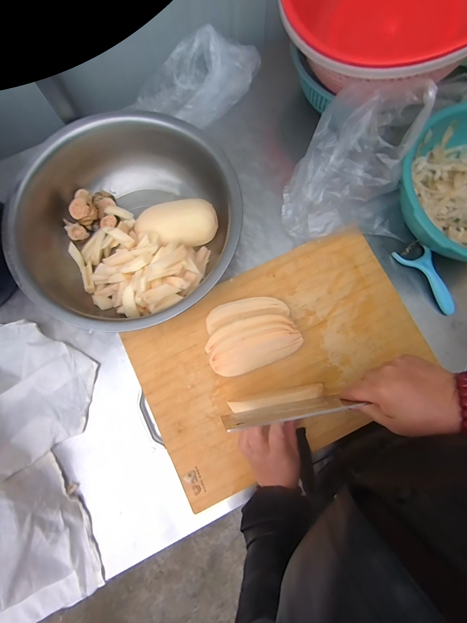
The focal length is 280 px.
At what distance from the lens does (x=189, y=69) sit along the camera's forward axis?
1.944 ft

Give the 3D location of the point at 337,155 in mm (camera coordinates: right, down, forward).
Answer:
(167, -250, 444)

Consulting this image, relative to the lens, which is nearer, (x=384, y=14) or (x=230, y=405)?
(x=230, y=405)

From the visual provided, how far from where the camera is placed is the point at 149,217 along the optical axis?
495 mm

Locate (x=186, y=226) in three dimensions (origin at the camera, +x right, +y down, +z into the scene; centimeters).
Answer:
(-8.0, -14.6, 47.6)

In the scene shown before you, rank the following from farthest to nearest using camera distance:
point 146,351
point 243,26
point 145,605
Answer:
point 145,605 > point 243,26 > point 146,351

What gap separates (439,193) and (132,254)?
582 millimetres

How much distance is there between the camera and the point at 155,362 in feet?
1.572

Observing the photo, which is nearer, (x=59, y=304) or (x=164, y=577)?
(x=59, y=304)

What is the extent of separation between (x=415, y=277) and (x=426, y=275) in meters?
0.019

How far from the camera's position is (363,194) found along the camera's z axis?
0.457 metres

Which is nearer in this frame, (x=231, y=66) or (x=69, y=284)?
(x=69, y=284)

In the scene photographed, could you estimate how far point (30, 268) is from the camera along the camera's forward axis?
0.432 meters

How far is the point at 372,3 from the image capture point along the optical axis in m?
0.519

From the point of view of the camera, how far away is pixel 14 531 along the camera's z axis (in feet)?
1.308

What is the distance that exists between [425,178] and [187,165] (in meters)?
0.445

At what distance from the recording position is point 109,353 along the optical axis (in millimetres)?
502

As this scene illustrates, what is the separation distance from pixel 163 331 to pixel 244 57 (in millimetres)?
586

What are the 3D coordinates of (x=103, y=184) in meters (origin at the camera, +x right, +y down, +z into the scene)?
(-0.255, -0.249, 0.543)

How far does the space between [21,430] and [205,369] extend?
322 millimetres

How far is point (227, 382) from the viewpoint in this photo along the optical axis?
0.469m

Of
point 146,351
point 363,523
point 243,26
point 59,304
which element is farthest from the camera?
point 243,26

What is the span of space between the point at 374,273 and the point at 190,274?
0.327m
